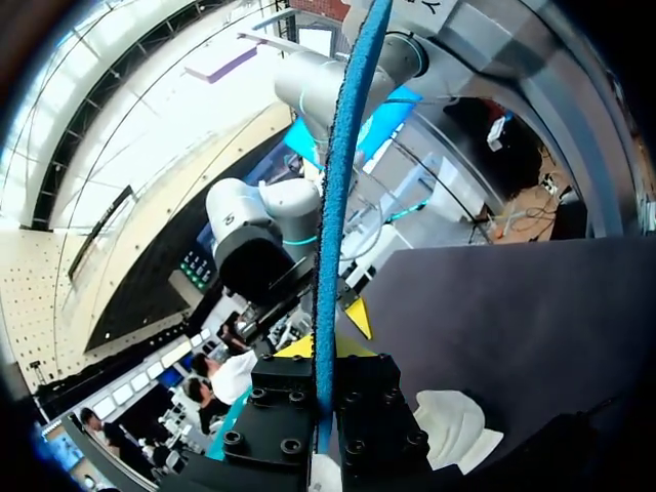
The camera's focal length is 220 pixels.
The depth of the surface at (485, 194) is 1.471 meters.
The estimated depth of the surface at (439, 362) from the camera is 0.300 meters.
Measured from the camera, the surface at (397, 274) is 0.770 meters away.
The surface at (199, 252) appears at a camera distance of 6.032 meters.
